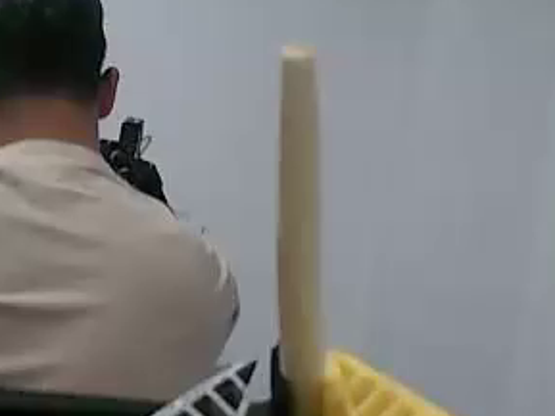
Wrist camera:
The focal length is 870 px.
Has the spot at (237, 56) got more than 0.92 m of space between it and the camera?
Yes
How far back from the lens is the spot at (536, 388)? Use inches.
55.8 in
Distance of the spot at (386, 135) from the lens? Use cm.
216.3 cm
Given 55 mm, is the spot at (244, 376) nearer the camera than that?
No
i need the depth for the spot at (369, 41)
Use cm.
218.9 cm
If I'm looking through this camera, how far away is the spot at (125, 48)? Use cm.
225.0 cm
